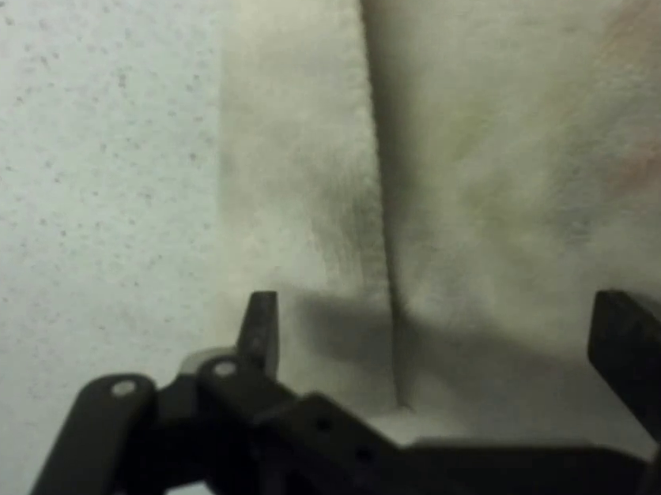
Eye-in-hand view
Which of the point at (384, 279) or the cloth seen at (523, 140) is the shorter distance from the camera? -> the cloth seen at (523, 140)
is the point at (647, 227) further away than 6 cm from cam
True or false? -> true
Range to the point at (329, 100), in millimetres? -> about 162 mm
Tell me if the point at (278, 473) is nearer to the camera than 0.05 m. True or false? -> false
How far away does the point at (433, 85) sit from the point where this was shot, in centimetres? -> about 15.6 cm
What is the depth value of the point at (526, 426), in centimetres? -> about 19.6 cm
